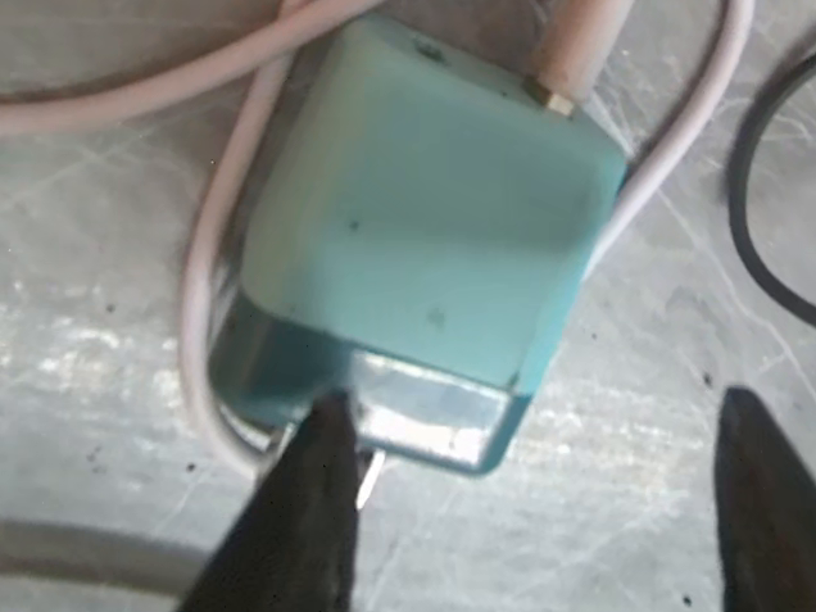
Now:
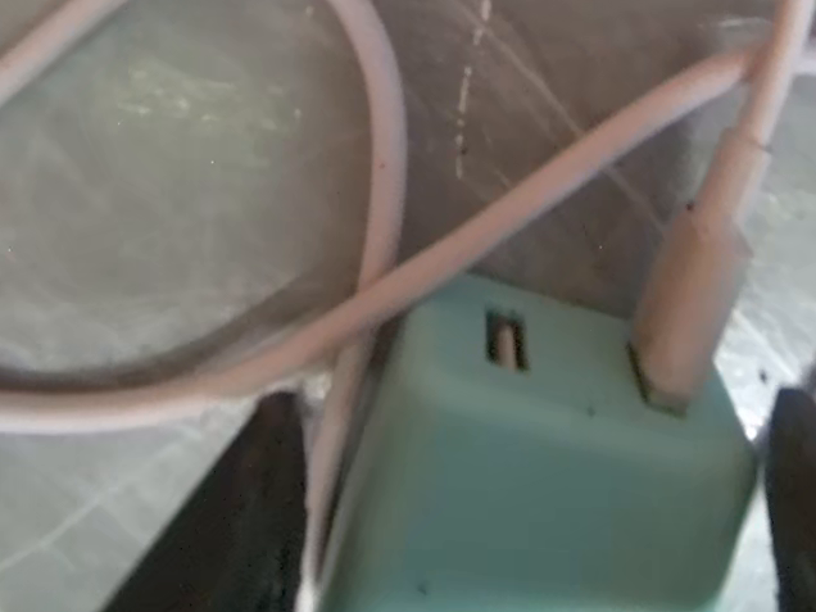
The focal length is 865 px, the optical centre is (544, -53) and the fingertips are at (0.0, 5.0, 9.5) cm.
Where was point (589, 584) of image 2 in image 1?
[490, 234]
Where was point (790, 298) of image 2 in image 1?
[631, 78]
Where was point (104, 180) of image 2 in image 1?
out of view
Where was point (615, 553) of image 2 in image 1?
[513, 211]
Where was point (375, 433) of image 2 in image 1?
[312, 110]
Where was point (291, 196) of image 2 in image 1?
out of view
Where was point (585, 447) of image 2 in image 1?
[500, 121]
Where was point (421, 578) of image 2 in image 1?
[354, 216]
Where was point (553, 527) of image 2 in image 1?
[463, 185]
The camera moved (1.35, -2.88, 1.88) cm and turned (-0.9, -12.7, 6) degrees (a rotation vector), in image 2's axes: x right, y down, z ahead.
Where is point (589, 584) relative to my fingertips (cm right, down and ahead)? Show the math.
Match in image 1: (490, 234)
Lens distortion: small
Corrected for the turn = (490, 234) rotated by (0.9, 12.7, -6) degrees = (713, 217)
Shift in y = 217 − 584 = -367 px
Pixels from centre = 217 − (-53) = 270 px
Depth = (focal length × move down − pixels from centre × move ahead) / shift = (865 × (-2.88) − 270 × 1.88) / (-367) = (-2491.2 − 507.6) / (-367) = -2998.8 / (-367) = 8.2 cm
Right of the camera ≈ 0.4 cm
Down from the camera ≈ 5.6 cm
Offset = (right, down, depth) − fingertips = (0.4, 5.6, 8.2) − (0.0, 5.0, 9.5) = (0.4, 0.6, -1.3) cm
Is that point where the fingertips would close? yes
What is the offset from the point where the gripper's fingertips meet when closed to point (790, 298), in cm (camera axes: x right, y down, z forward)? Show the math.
Match in image 1: (631, 78)
Lens distortion: small
Corrected for the turn = (631, 78) rotated by (0.9, 12.7, -6) degrees = (845, 50)
Shift in y = 50 − 298 = -248 px
Pixels from centre = 50 − (-53) = 103 px
Depth = (focal length × move down − pixels from centre × move ahead) / shift = (865 × (-2.88) − 103 × 1.88) / (-248) = (-2491.2 − 193.64) / (-248) = -2684.84 / (-248) = 10.8 cm
Right of the camera ≈ 3.1 cm
Down from the camera ≈ 4.1 cm
Offset = (right, down, depth) − fingertips = (3.1, 4.1, 10.8) − (0.0, 5.0, 9.5) = (3.1, -0.9, 1.3) cm
Is that point where the fingertips would close? no
